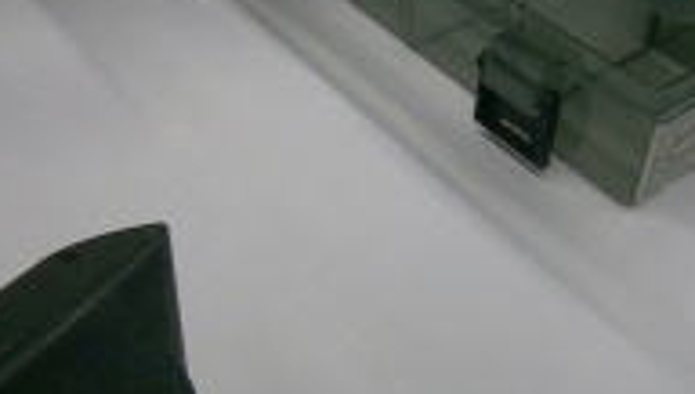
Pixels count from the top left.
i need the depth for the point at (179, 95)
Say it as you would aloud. Twenty-five centimetres.
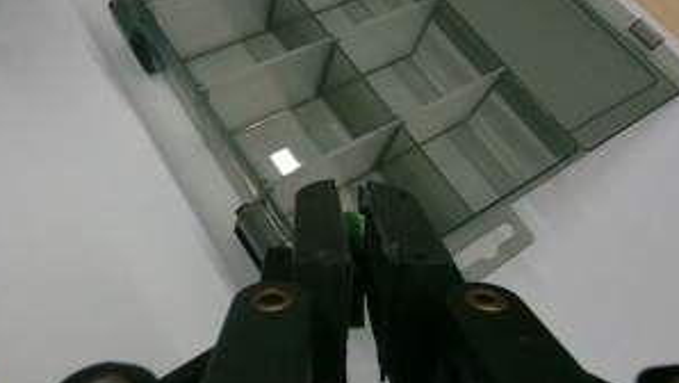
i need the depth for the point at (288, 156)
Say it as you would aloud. Twenty-three centimetres.
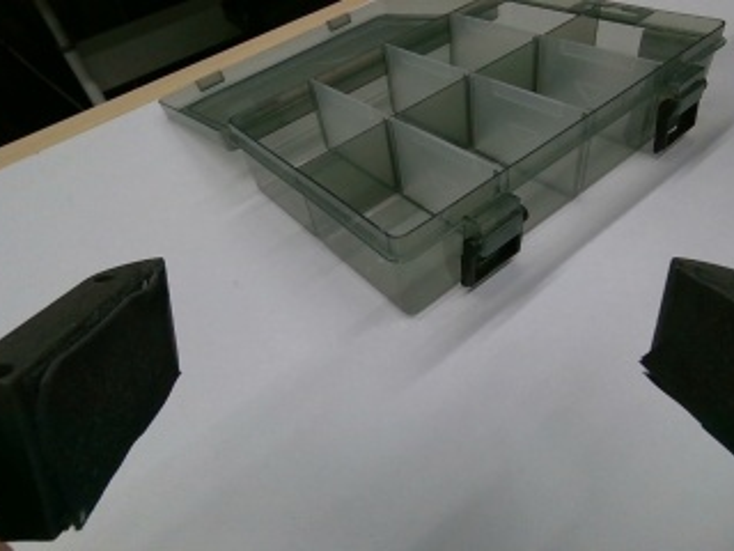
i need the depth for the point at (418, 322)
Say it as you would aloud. Nineteen centimetres.
